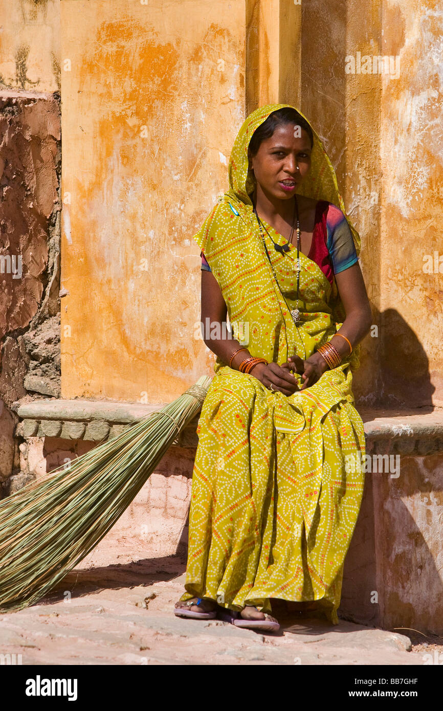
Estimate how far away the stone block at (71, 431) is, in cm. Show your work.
Opposite edges: (61, 430), (85, 430)
Physical size ~ 11.7 cm
Apparent size = 85 - 61 = 24 px
Focal length ~ 790 px
Depth = focal length * physical size / apparent size = 790 * 11.7 / 24 = 385.1 cm
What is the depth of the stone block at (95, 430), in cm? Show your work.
Opposite edges: (85, 430), (110, 429)
Physical size ~ 12.0 cm
Apparent size = sqrt((110 - 85)**2 + (430 - 429)**2) = 25 px
Depth = focal length * physical size / apparent size = 790 * 12.0 / 25 = 379.2 cm
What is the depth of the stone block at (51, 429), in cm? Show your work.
Opposite edges: (39, 427), (61, 427)
Physical size ~ 11.4 cm
Apparent size = 61 - 39 = 22 px
Depth = focal length * physical size / apparent size = 790 * 11.4 / 22 = 409.4 cm
